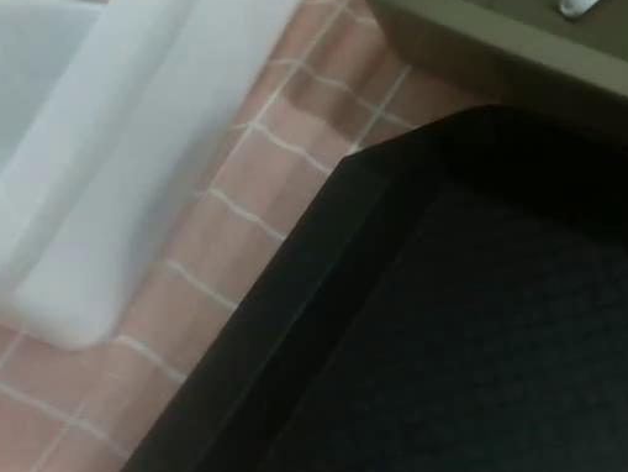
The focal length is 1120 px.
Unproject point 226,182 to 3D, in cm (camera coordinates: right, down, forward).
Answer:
(-4.0, -2.4, 52.8)

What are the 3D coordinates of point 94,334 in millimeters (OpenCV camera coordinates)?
(-94, 43, 493)

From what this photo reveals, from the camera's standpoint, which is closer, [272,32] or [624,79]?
[624,79]

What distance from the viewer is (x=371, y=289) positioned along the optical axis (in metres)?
0.495

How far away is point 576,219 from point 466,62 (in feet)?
0.278

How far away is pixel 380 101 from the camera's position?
1.762 ft

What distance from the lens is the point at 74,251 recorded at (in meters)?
0.440

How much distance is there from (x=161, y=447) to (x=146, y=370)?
0.178 feet

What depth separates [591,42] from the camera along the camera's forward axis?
532 millimetres

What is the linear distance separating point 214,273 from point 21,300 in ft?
0.320

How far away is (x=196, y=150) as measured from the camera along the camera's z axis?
51.6 centimetres

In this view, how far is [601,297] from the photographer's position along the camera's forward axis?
475mm

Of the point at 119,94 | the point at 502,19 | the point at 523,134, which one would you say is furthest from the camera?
the point at 523,134

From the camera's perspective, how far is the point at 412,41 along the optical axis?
510 mm

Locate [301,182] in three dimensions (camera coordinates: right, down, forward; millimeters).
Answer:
(-5, -25, 522)

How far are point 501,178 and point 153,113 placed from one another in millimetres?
159

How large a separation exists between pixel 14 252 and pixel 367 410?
0.556 feet

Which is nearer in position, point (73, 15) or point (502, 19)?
point (502, 19)

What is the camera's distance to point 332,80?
1.791 ft

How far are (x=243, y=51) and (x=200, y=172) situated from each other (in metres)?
0.058

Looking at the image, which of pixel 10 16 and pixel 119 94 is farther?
pixel 10 16

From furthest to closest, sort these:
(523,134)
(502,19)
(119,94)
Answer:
(523,134), (502,19), (119,94)

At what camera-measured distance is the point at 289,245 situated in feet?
1.586
